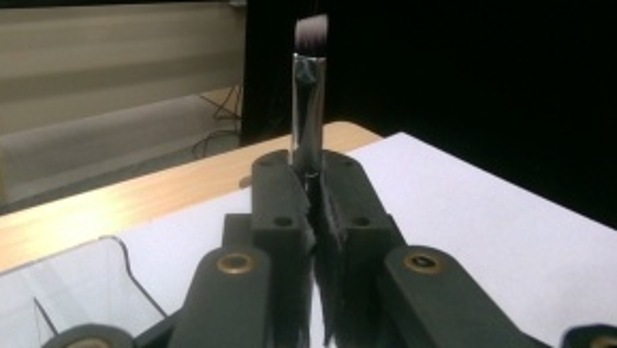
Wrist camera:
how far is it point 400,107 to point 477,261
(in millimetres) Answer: 918 millimetres.
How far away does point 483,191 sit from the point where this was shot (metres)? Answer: 0.561 metres.
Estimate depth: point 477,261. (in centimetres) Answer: 44.3 centimetres.
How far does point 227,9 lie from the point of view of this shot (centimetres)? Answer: 174.2 centimetres.
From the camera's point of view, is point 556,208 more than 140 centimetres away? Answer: Nope.
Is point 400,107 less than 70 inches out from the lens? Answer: Yep.
